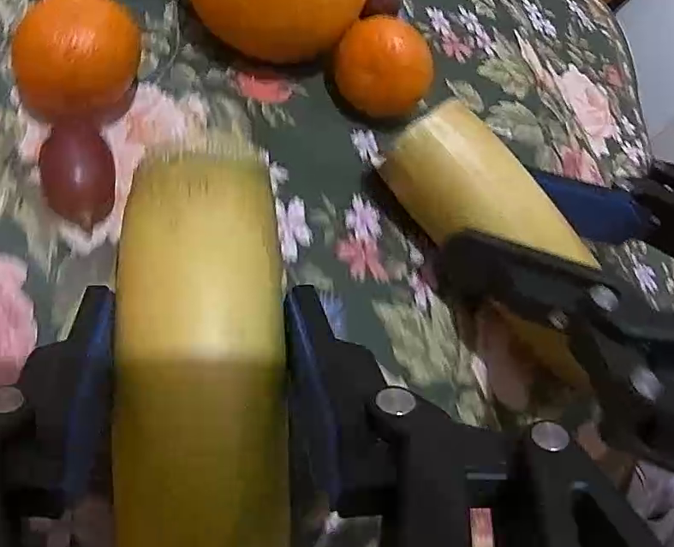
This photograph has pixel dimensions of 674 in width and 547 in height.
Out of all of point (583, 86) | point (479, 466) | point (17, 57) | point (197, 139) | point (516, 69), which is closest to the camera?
point (479, 466)

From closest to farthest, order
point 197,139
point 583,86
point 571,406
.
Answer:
1. point 197,139
2. point 571,406
3. point 583,86

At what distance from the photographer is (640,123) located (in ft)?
1.014

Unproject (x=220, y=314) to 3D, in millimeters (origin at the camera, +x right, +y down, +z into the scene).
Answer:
(-22, 8, 100)

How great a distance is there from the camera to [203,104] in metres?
0.147

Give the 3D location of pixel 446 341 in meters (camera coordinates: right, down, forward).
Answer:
(0.034, 0.021, 0.158)

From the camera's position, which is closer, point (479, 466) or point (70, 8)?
point (479, 466)

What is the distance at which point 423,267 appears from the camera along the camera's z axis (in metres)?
0.162

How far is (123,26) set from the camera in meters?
0.119

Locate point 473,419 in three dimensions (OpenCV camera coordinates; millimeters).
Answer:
(42, 45, 153)

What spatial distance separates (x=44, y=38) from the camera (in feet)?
0.350

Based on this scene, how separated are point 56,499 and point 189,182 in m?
0.069

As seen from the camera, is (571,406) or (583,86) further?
(583,86)

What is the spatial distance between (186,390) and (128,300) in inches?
0.90

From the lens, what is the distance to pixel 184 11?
0.157 meters

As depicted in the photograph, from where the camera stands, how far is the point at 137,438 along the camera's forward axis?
0.094m

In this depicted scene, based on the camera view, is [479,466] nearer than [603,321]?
Yes

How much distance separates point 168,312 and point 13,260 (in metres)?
0.047

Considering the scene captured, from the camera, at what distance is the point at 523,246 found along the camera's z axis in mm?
137

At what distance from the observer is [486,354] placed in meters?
0.162

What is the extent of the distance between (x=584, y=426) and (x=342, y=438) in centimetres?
13.2

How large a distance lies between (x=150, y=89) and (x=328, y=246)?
2.77 inches

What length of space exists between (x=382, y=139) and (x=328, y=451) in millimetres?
119
